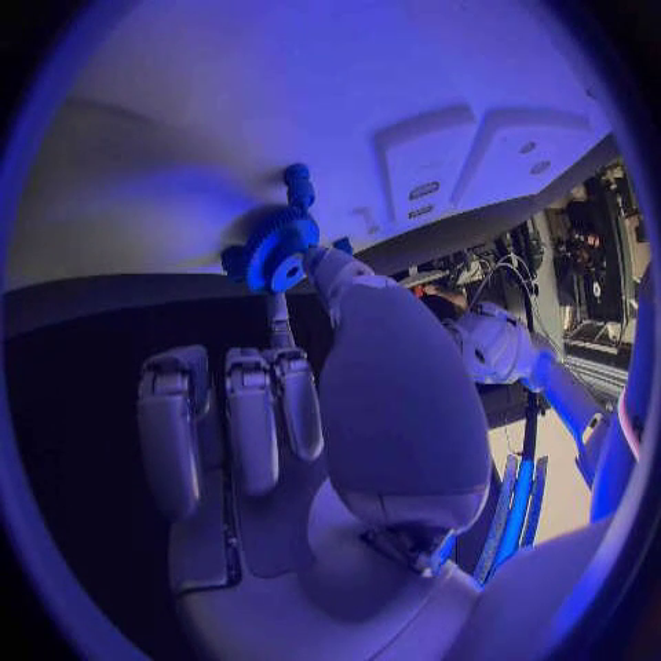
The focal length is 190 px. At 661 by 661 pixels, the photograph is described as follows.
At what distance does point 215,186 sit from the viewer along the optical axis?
7.0 centimetres

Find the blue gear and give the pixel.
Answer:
(281, 255)

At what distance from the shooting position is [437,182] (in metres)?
0.10

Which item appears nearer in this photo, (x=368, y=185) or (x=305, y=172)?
(x=305, y=172)

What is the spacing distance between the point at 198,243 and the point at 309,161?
84mm

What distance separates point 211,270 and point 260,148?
0.12 meters

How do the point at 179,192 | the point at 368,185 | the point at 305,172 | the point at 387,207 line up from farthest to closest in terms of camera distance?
the point at 387,207 → the point at 368,185 → the point at 305,172 → the point at 179,192

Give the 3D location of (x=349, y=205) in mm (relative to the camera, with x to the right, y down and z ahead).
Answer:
(18, -76, 130)

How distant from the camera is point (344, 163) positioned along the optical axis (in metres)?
0.09

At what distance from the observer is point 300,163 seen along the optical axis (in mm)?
78

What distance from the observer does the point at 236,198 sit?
84 mm

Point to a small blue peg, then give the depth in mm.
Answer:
(296, 183), 80 mm

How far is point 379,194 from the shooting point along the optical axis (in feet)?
0.40

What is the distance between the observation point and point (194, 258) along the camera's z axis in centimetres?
11.7

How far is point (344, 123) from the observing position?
0.06 m

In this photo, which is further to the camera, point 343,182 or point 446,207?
point 446,207

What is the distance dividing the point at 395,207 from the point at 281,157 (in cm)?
10.3

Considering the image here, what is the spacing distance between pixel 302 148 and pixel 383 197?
83mm

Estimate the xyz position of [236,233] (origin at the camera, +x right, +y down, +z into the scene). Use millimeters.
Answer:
(-61, -53, 113)
